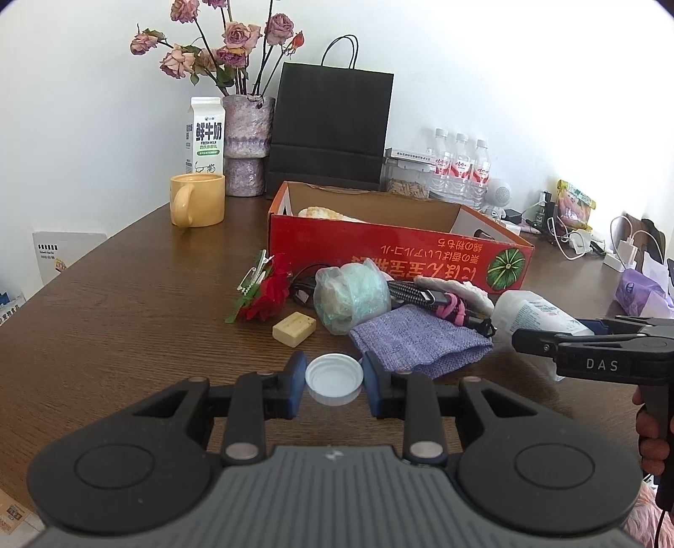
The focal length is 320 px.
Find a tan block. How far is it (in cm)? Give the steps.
Pixel: (294, 327)
Endpoints: (277, 341), (312, 317)
Span in the image = √((312 - 277)² + (341 - 317)²) = 42 px
Real span ≈ 3.4 cm
Depth = focal length × real span / span in the image = 320 × 3.4 / 42 = 25.9 cm
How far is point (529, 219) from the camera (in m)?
0.841
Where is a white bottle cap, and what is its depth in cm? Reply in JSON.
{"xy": [334, 379], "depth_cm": 12.6}
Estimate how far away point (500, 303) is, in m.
0.243
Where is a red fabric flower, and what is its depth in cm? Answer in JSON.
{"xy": [267, 295], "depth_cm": 23.9}
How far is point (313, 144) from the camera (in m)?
0.654
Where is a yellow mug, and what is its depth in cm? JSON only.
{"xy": [196, 200], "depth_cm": 44.6}
